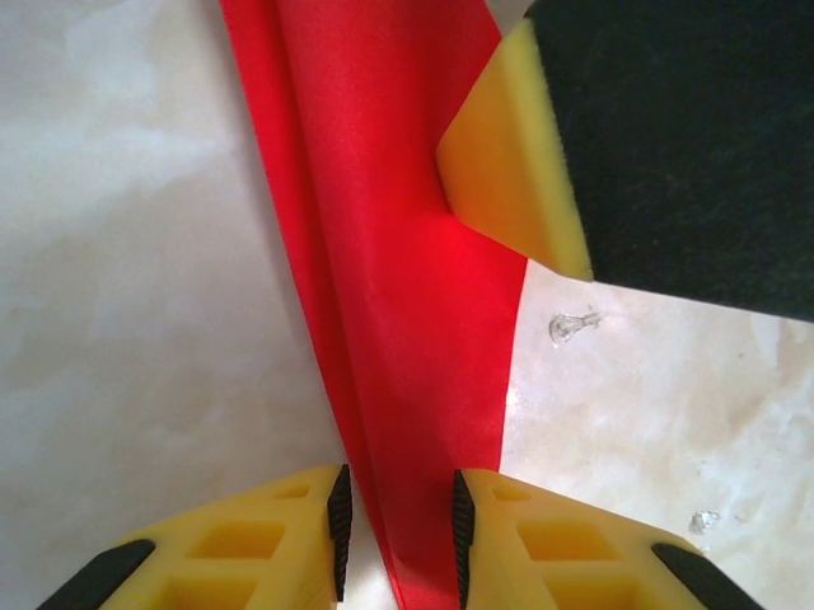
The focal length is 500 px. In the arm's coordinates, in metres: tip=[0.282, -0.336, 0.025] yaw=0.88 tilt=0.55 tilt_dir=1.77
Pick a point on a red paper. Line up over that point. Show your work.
Red paper: at (358, 85)
Spot straight below the gripper: (387, 476)
Offset right in the image: about -0.007 m
Offset up in the image: about 0.076 m
Image right, in the arm's axes = (cos(yaw), sin(yaw)) = (cos(0.88), sin(0.88)) = (0.637, 0.771)
Image up, in the arm's axes = (-sin(yaw), cos(yaw)) = (-0.771, 0.637)
Move = offset right * image right + offset up * image up = -0.007 * (0.637, 0.771) + 0.076 * (-0.771, 0.637) = (-0.063, 0.043) m
Goal = tip + move = (0.282, -0.336) + (-0.063, 0.043) = (0.219, -0.293) m
Distance to move = sqrt((-0.063)^2 + 0.043^2) = 0.076 m
Lined up before the move (within 0.02 m)? 0.076 >= 0.02, so no
